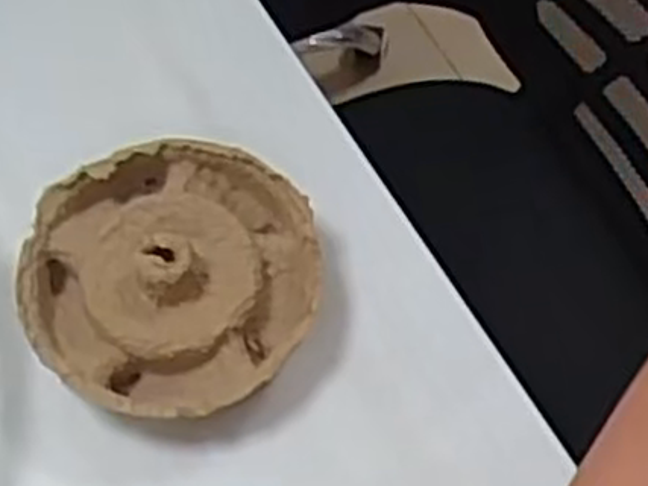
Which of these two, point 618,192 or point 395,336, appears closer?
point 395,336

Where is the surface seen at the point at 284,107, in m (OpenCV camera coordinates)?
(-0.026, -0.087, 0.719)

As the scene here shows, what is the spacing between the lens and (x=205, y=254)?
2.005ft

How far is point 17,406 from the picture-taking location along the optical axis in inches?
23.70

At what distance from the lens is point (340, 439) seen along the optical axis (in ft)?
1.999

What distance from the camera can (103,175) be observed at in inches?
24.70

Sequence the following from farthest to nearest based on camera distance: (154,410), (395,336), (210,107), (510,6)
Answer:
(510,6) > (210,107) > (395,336) > (154,410)

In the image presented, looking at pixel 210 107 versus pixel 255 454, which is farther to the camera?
pixel 210 107

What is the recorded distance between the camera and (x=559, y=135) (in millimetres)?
861

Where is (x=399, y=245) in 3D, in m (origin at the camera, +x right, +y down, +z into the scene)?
(0.045, 0.001, 0.676)

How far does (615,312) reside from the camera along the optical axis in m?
0.902

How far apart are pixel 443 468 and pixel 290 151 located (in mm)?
228

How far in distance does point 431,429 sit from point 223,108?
254mm

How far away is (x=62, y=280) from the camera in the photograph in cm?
62.4

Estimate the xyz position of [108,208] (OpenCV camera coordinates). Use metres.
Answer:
(-0.124, -0.020, 0.640)

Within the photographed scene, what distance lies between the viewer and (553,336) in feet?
2.977

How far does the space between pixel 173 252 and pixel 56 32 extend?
0.222m

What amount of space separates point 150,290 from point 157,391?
0.178 feet

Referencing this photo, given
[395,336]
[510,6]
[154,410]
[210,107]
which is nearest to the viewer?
[154,410]

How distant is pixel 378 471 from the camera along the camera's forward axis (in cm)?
60.1

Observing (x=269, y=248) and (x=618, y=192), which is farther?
(x=618, y=192)

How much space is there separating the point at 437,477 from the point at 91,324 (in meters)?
0.202

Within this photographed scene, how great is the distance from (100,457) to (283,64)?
279 millimetres
